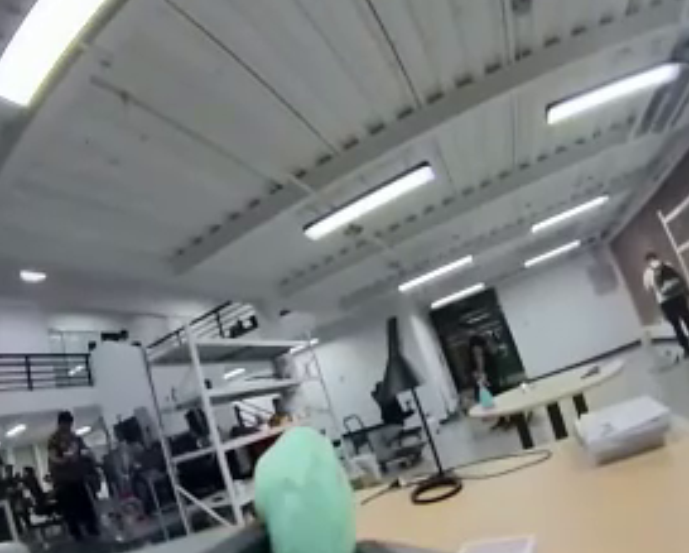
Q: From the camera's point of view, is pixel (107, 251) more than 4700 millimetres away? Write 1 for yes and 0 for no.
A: 0
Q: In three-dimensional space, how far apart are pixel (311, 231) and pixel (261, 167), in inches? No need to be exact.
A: 29 inches
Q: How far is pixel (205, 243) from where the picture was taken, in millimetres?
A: 3610 millimetres
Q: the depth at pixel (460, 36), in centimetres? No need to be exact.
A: 236 centimetres
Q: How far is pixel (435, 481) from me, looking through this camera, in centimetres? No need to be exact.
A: 100 centimetres
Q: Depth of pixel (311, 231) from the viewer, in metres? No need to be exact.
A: 3.46 metres
